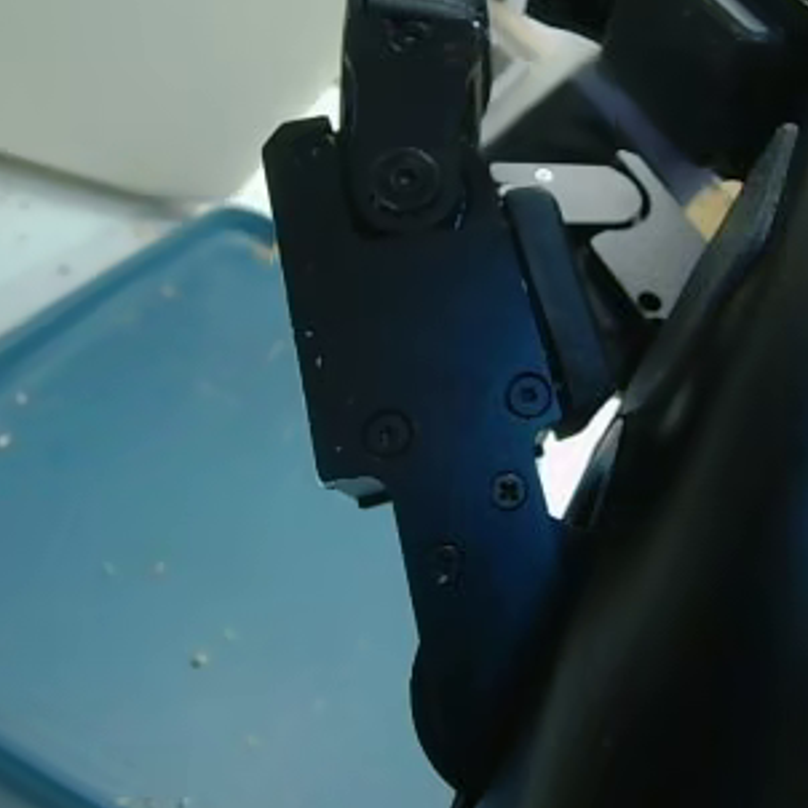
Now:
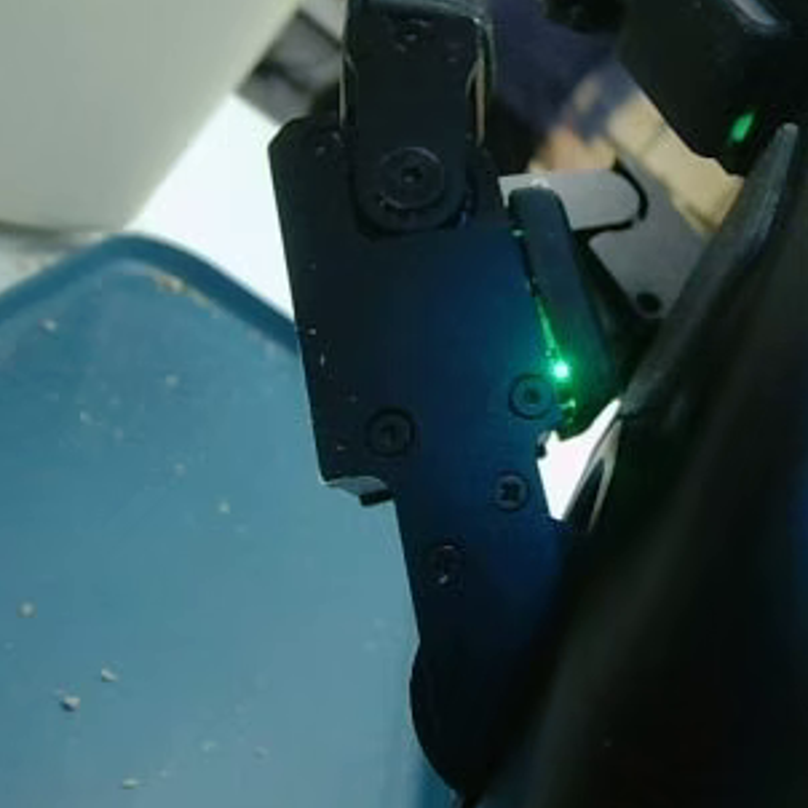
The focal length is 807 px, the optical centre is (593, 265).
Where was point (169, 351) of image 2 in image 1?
[270, 325]
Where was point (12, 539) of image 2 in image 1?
[143, 498]
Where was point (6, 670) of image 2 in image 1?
[143, 624]
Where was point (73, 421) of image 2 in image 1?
[191, 387]
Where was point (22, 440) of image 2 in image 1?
[148, 403]
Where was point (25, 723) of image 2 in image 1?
[160, 676]
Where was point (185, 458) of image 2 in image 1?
[288, 430]
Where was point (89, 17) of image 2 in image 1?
out of view
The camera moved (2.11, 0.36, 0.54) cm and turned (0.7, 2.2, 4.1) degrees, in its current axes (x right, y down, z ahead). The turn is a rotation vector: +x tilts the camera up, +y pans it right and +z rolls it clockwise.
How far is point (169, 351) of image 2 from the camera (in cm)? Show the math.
In image 1: (270, 325)
Lens distortion: small
Without the rotation = (270, 325) rotated by (-0.7, -2.2, -4.1) degrees = (239, 360)
Disparity in x = 239 − 169 = 70 px
Pixels from centre = 239 − 593 = -354 px
Depth = (focal length × move right − pixels from centre × move ahead) / disparity = (807 × 2.11 − (-354) × 0.54) / 70 = (1702.77 − (-191.16)) / 70 = 1893.93 / 70 = 27.1 cm
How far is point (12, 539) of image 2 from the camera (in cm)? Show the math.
In image 1: (143, 498)
Lens distortion: small
Without the rotation = (143, 498) rotated by (-0.7, -2.2, -4.1) degrees = (118, 548)
Disparity in x = 118 − 12 = 106 px
Pixels from centre = 118 − 593 = -475 px
Depth = (focal length × move right − pixels from centre × move ahead) / disparity = (807 × 2.11 − (-475) × 0.54) / 106 = (1702.77 − (-256.5)) / 106 = 1959.27 / 106 = 18.5 cm
